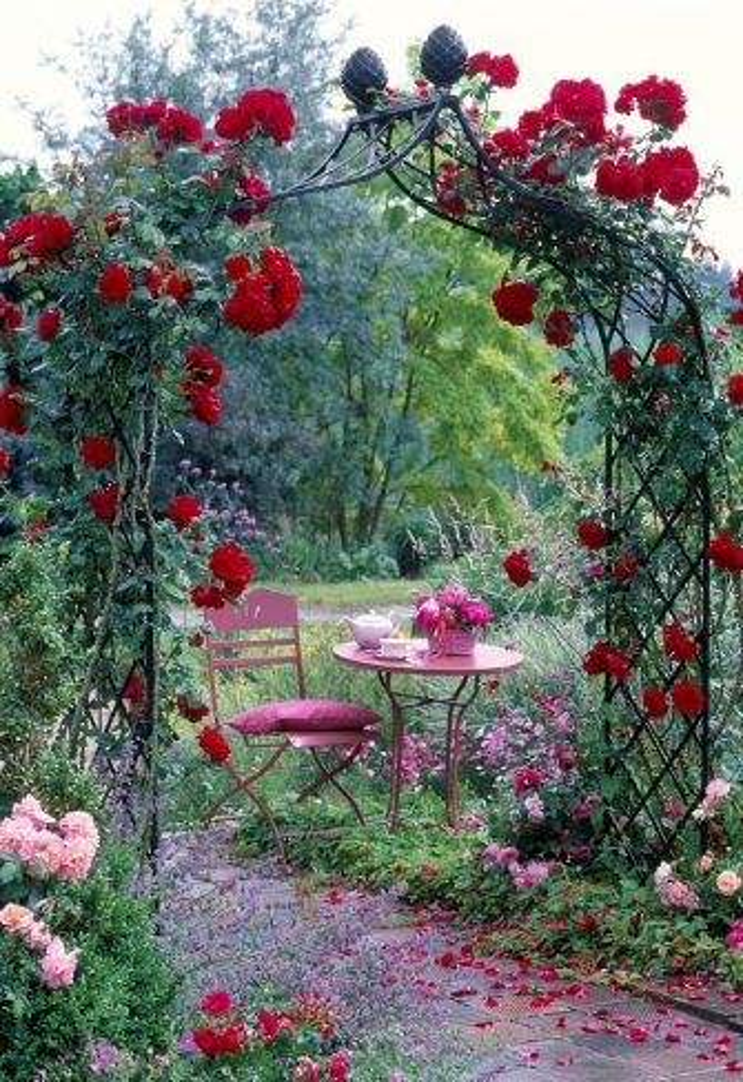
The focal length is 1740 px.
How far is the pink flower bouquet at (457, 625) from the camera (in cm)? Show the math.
Endpoints: (414, 618), (491, 618)
Physical span: about 28.6 cm
Apparent span = 491 - 414 = 77 px
Distance from the camera = focal length * physical span / apparent span = 1740 * 28.6 / 77 = 646.3 cm
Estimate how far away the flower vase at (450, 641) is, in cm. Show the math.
Endpoints: (428, 643), (477, 643)
Physical span: about 18.1 cm
Apparent span = 477 - 428 = 49 px
Distance from the camera = focal length * physical span / apparent span = 1740 * 18.1 / 49 = 642.7 cm
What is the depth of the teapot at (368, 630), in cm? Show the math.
Endpoints: (348, 627), (393, 627)
Physical span: about 17.2 cm
Apparent span = 393 - 348 = 45 px
Distance from the camera = focal length * physical span / apparent span = 1740 * 17.2 / 45 = 665.1 cm
